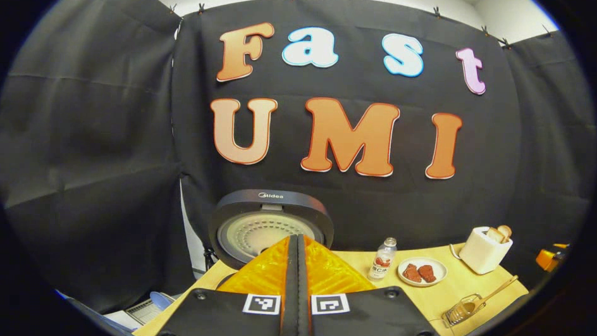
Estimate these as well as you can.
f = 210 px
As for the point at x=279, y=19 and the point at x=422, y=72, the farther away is the point at x=279, y=19.
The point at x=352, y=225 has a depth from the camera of 76cm.
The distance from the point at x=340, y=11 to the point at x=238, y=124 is 75cm.
